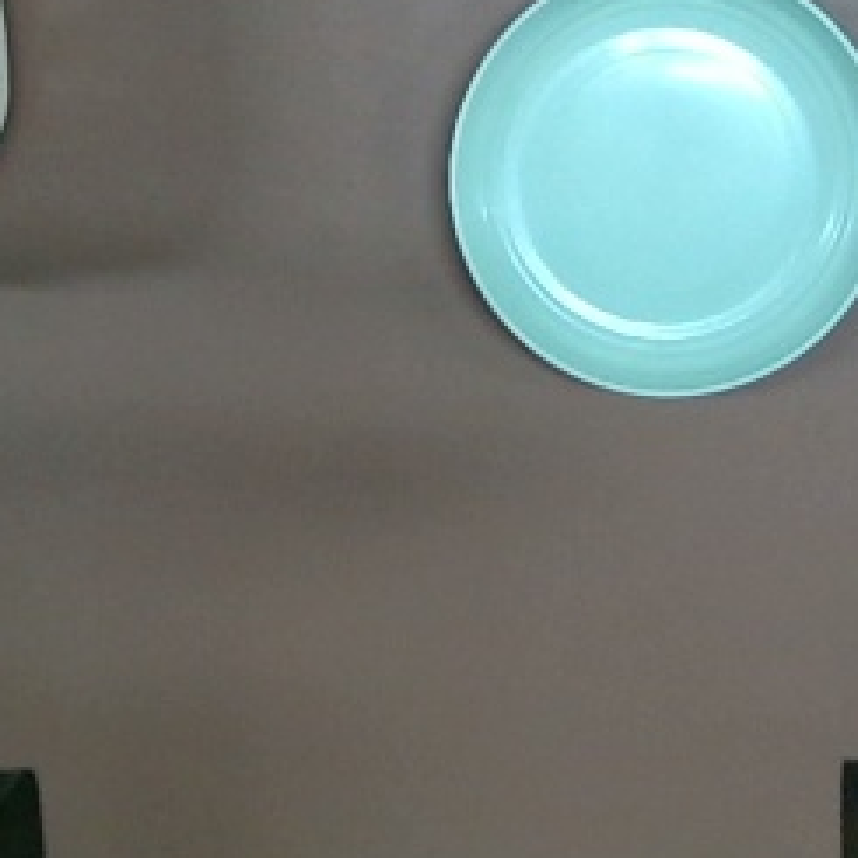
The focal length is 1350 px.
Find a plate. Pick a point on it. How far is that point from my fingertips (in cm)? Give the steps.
Where the fingertips would meet: at (456, 750), depth: about 15.5 cm
Plate: at (670, 162), depth: about 61.7 cm
Ahead = object depth - fingertip depth = 61.7 - 15.5 = 46.2 cm
Right of the fingertips: about 6.9 cm
Down from the fingertips: about -11.0 cm
Straight-line distance = sqrt(ahead^2 + right^2 + down^2) = sqrt(46.2^2 + 6.9^2 + (-11.0)^2) = 48.0 cm
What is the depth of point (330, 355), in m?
0.645
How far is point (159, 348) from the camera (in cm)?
64.8
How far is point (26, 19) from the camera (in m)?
0.626
